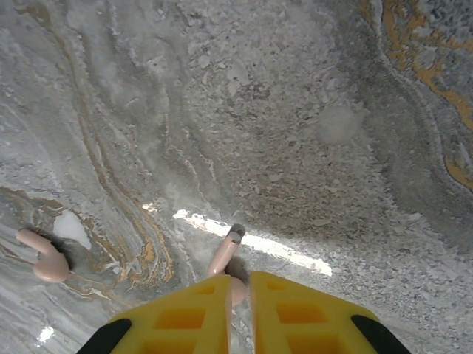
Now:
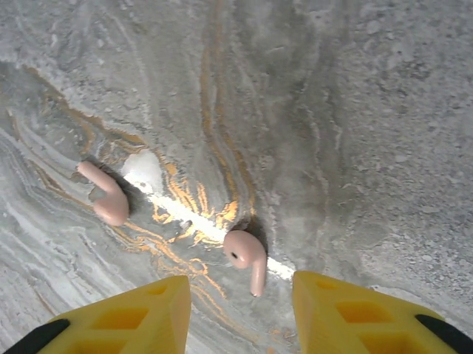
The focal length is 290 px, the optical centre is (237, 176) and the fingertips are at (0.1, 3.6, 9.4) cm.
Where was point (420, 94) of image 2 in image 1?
[269, 113]
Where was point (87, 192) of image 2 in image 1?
[35, 255]
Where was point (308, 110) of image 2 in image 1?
[177, 149]
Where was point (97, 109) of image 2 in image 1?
[19, 183]
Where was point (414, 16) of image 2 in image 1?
[235, 42]
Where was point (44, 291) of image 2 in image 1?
[33, 345]
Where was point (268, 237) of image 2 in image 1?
[187, 271]
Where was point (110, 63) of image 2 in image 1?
[15, 143]
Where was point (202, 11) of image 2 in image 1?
[65, 83]
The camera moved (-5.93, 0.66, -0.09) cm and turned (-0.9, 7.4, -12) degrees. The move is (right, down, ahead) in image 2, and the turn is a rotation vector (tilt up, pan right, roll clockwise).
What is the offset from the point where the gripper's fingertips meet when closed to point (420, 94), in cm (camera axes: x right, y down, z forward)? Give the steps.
In image 1: (269, 113)
Lens distortion: small
Corrected for the turn = (269, 113) rotated by (0.9, -7.4, 12) degrees = (245, 113)
Disparity in x = 245 - 420 = -175 px
Pixels from centre = 245 - 237 = 8 px
Depth = (focal length * move right - pixels from centre * move ahead) / disparity = (290 * (-5.93) - 8 * (-0.09)) / (-175) = (-1719.7 - (-0.72)) / (-175) = -1718.98 / (-175) = 9.8 cm
Right of the camera = (x - centre x) * depth / focal length = (420 - 237) * 9.8 / 290 = 6.2 cm
Down from the camera = (y - centre y) * depth / focal length = (94 - 176) * 9.8 / 290 = -2.8 cm
Offset = (right, down, depth) - fingertips = (6.2, -2.8, 9.8) - (0.1, 3.6, 9.4) = (6.1, -6.4, 0.4) cm
Between the fingers? no
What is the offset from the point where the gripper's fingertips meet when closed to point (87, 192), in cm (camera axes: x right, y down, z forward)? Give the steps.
In image 1: (35, 255)
Lens distortion: small
Corrected for the turn = (35, 255) rotated by (0.9, -7.4, 12) degrees = (-39, 206)
Disparity in x = -39 - 87 = -126 px
Pixels from centre = -39 - 237 = -276 px
Depth = (focal length * move right - pixels from centre * move ahead) / disparity = (290 * (-5.93) - (-276) * (-0.09)) / (-126) = (-1719.7 - 24.84) / (-126) = -1744.54 / (-126) = 13.8 cm
Right of the camera = (x - centre x) * depth / focal length = (87 - 237) * 13.8 / 290 = -7.1 cm
Down from the camera = (y - centre y) * depth / focal length = (192 - 176) * 13.8 / 290 = 0.8 cm
Offset = (right, down, depth) - fingertips = (-7.1, 0.8, 13.8) - (0.1, 3.6, 9.4) = (-7.2, -2.8, 4.4) cm
Between the fingers? no
